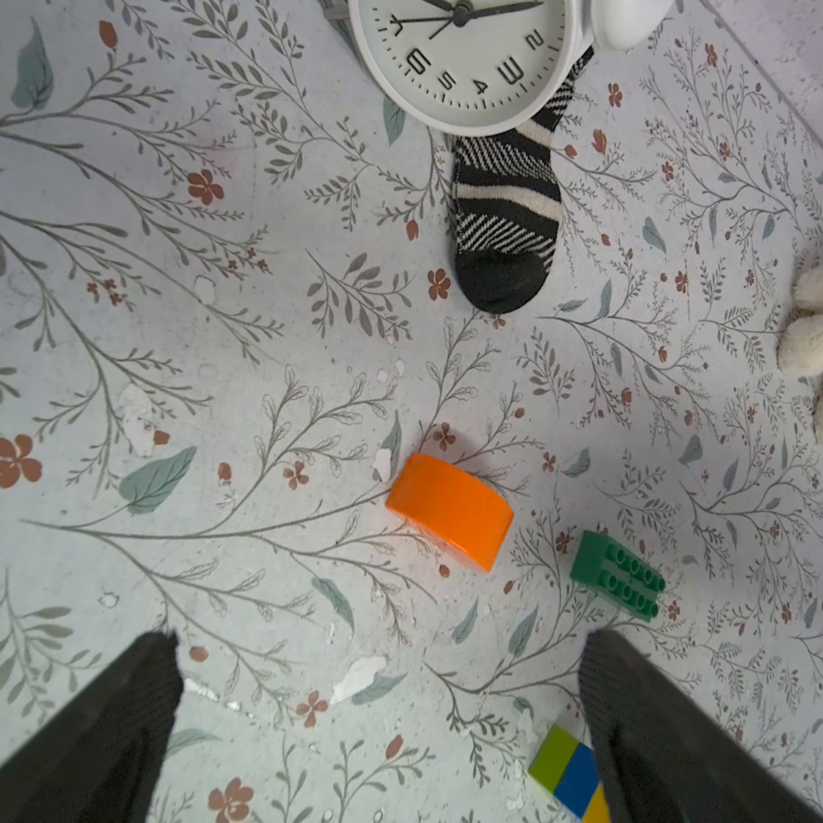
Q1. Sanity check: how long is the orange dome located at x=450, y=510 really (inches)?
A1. 2.4 inches

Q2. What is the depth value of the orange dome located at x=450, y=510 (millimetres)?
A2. 233 millimetres

